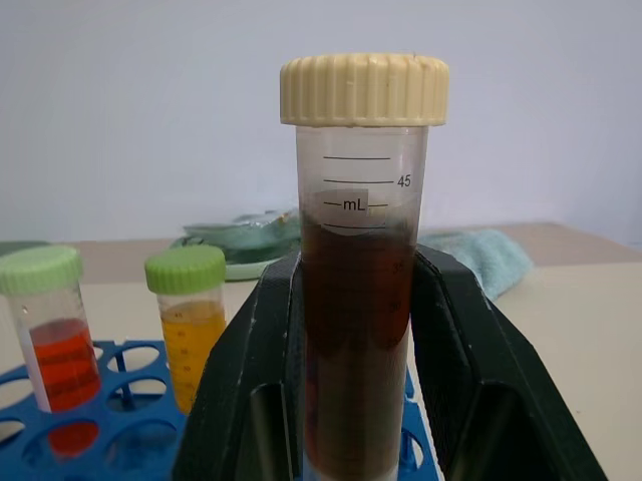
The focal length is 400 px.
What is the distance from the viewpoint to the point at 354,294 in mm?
81

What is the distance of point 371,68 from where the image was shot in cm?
6.6

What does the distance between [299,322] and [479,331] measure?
3.4cm

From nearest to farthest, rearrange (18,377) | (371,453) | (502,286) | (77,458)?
(371,453)
(77,458)
(18,377)
(502,286)

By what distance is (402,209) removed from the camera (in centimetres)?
7.8

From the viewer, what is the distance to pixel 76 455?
0.164 metres

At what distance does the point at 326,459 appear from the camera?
9.7cm

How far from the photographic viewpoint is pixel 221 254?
0.177 metres

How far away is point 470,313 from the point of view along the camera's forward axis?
0.067 metres

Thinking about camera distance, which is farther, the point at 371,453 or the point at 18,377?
the point at 18,377

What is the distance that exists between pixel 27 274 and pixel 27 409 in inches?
2.88

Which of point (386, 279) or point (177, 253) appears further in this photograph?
point (177, 253)

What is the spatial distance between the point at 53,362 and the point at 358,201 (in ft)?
0.575

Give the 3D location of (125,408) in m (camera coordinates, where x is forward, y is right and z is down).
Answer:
(0.194, -0.095, 0.085)

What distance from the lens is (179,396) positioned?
18.3cm

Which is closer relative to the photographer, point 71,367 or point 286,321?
point 286,321

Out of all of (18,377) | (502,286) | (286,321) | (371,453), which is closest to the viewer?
(286,321)

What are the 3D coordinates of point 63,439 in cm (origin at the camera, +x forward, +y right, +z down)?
(17.1, -11.1, 8.9)

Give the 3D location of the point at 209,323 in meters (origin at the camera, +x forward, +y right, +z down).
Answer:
(0.173, -0.047, 0.037)

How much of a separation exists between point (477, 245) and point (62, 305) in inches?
14.69

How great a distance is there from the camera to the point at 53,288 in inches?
6.62

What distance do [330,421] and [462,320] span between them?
0.152ft
